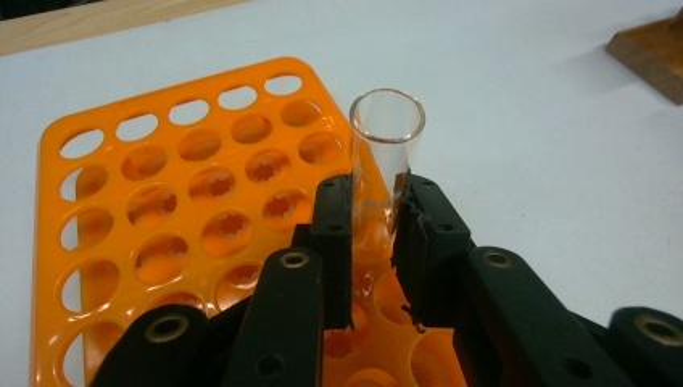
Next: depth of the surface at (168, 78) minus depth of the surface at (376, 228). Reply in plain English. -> 146 millimetres farther.
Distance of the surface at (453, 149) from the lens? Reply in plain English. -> The surface at (453, 149) sits about 208 millimetres away.
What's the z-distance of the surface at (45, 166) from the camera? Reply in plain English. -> That's 139 millimetres.
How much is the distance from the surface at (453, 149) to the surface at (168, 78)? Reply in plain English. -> 197 millimetres or so.
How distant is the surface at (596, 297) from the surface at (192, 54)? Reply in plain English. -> Just about 289 millimetres.
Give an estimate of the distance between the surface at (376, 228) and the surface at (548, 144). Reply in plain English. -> About 170 millimetres.
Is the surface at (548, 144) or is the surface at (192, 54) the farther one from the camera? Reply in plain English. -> The more distant is the surface at (192, 54).
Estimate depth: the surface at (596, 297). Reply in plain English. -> Around 159 millimetres.
